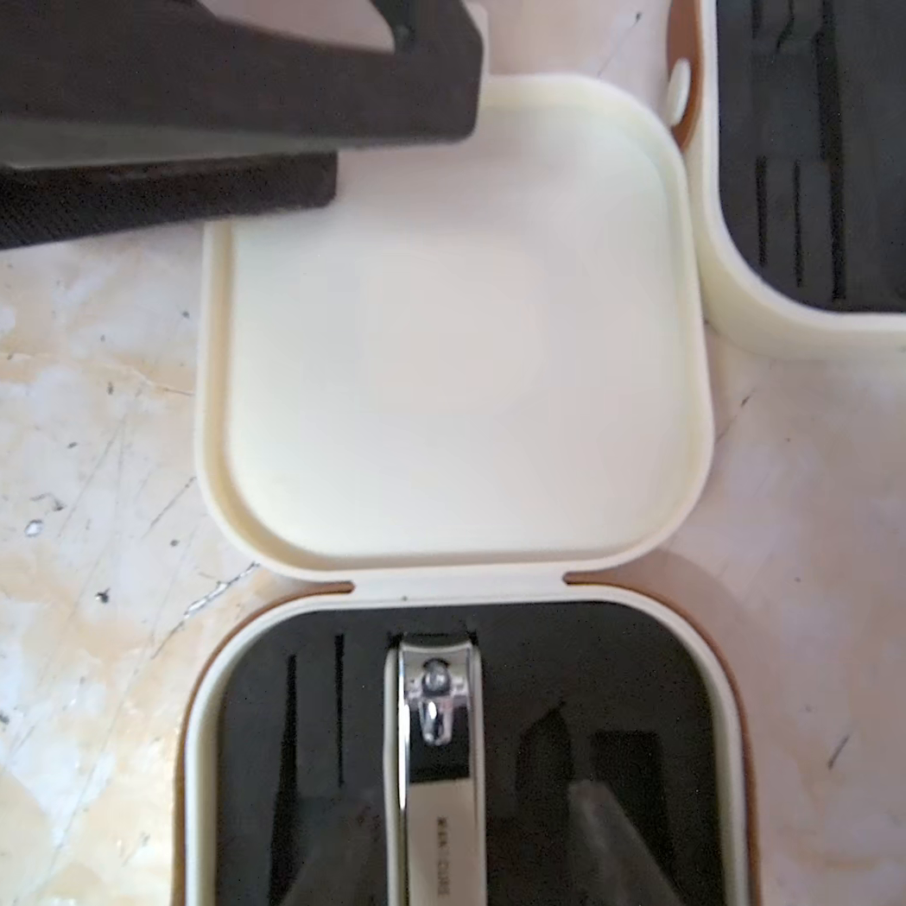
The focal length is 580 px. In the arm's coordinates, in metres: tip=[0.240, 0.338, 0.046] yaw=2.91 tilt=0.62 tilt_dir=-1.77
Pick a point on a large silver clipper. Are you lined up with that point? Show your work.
Large silver clipper: at (440, 862)
Going straight down, the gripper lands at: (470, 805)
Error right in the image ≈ -0.006 m
Error up in the image ≈ -0.010 m
Image right, in the arm's axes = (cos(yaw), sin(yaw)) = (cos(2.91), sin(2.91)) = (-0.973, 0.230)
Image up, in the arm's axes = (-sin(yaw), cos(yaw)) = (-0.230, -0.973)
Move = error right · image right + error up · image up = -0.006 · (-0.973, 0.230) + (-0.010) · (-0.230, -0.973) = (0.008, 0.008) m
Target = tip + move = (0.240, 0.338) + (0.008, 0.008) = (0.248, 0.346) m
Length of the move = √(0.008² + 0.008²) = 0.011 m
Lined up (within 0.02 m)? 0.011 < 0.02, so yes
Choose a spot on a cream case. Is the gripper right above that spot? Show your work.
Cream case: at (736, 763)
Going straight down, the gripper lands at: (470, 805)
Error right in the image ≈ 0.054 m
Error up in the image ≈ 0.008 m
Image right, in the arm's axes = (cos(yaw), sin(yaw)) = (cos(2.91), sin(2.91)) = (-0.973, 0.230)
Image up, in the arm's axes = (-sin(yaw), cos(yaw)) = (-0.230, -0.973)
Move = error right · image right + error up · image up = 0.054 · (-0.973, 0.230) + 0.008 · (-0.230, -0.973) = (-0.054, 0.005) m
Target = tip + move = (0.240, 0.338) + (-0.054, 0.005) = (0.186, 0.343) m
Length of the move = √((-0.054)² + 0.005²) = 0.054 m
Lined up (within 0.02 m)? 0.054 ≥ 0.02, so no
